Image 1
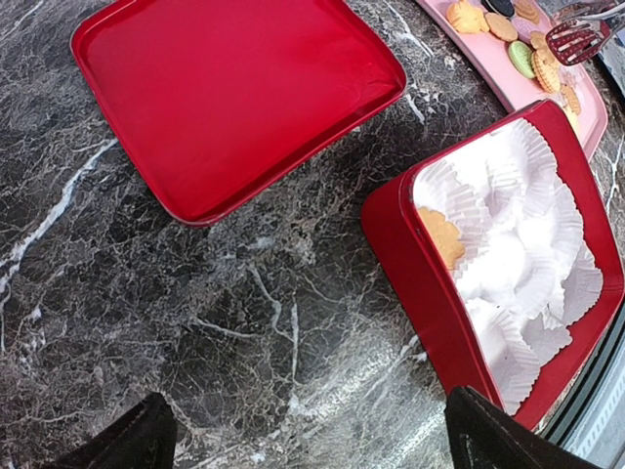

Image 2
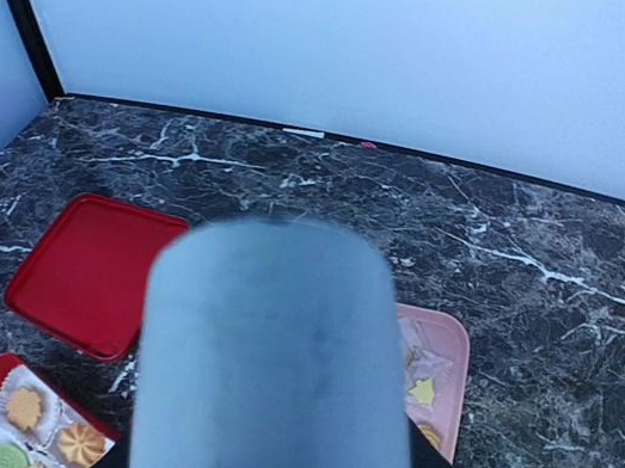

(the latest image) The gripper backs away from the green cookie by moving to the right.
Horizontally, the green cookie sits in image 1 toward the right.
